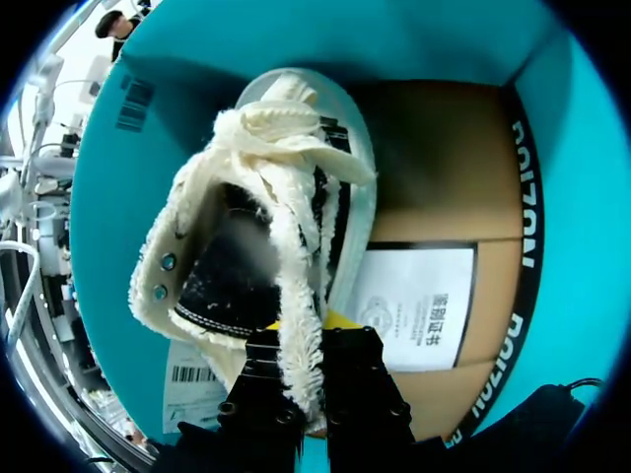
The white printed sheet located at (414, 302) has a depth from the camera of 14.2 centimetres.
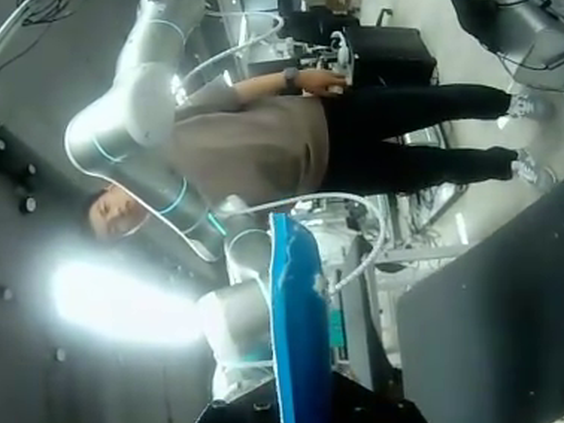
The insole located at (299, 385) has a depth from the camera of 7.2 centimetres.
